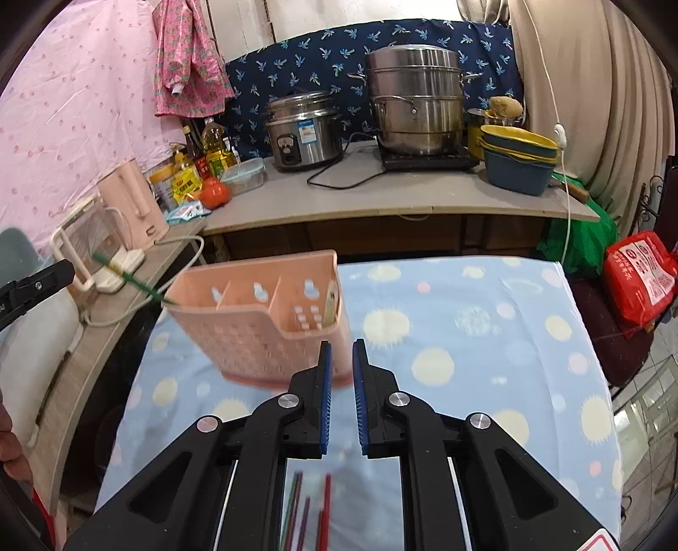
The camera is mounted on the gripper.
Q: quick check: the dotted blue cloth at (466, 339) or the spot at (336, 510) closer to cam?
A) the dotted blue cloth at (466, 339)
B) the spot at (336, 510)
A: B)
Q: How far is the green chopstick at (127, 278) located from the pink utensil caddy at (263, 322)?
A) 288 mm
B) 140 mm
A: B)
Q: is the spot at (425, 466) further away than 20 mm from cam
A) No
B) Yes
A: B)
